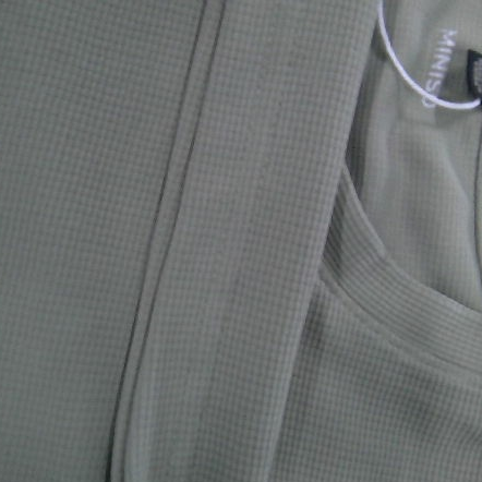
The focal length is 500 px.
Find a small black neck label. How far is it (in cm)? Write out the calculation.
Location: (480, 68)
Opposite edges: (481, 55), (481, 105)
Span in the image = 105 − 55 = 50 px
True span ≈ 1.6 cm
Depth = focal length × true span / span in the image = 500 × 1.6 / 50 = 16.0 cm
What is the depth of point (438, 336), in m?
0.156
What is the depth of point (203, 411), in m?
0.145
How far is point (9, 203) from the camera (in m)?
0.138
